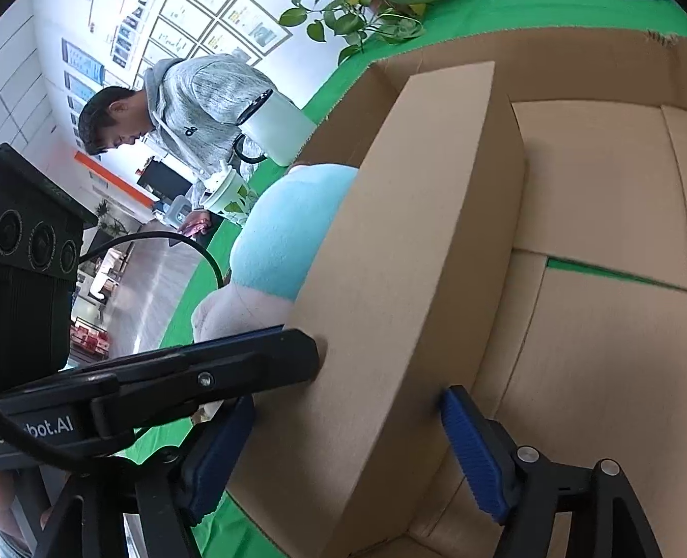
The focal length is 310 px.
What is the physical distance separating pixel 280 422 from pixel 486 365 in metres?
0.109

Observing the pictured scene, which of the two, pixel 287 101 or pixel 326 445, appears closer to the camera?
pixel 326 445

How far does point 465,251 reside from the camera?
11.4 centimetres

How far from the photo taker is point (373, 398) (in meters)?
0.093

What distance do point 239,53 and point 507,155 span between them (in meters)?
1.583

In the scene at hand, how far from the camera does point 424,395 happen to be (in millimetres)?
104

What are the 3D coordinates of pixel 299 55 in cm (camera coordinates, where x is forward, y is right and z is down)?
(109.2, -18.8, -97.2)

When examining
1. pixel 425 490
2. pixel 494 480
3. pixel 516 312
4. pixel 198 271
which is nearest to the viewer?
pixel 494 480

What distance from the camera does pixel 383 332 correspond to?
0.101 m

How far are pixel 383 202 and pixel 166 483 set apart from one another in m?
0.125

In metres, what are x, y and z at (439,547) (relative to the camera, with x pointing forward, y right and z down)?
(0.110, 0.049, 0.134)

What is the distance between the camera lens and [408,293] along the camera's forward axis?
103 mm

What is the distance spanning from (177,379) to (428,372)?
8.1 centimetres

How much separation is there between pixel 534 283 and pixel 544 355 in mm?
42

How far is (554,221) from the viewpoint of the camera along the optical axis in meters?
0.160

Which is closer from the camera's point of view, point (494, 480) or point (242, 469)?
point (494, 480)

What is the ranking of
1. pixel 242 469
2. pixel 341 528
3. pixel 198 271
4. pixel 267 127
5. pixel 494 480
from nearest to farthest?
pixel 494 480, pixel 341 528, pixel 242 469, pixel 267 127, pixel 198 271

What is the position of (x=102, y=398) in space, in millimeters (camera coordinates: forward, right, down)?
(59, -63, 29)

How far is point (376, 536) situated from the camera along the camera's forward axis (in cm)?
10.3

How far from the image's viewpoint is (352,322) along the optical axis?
0.358ft

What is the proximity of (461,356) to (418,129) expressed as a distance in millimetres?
109

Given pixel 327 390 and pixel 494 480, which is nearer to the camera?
pixel 494 480

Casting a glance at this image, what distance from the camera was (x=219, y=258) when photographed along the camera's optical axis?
46.6 centimetres
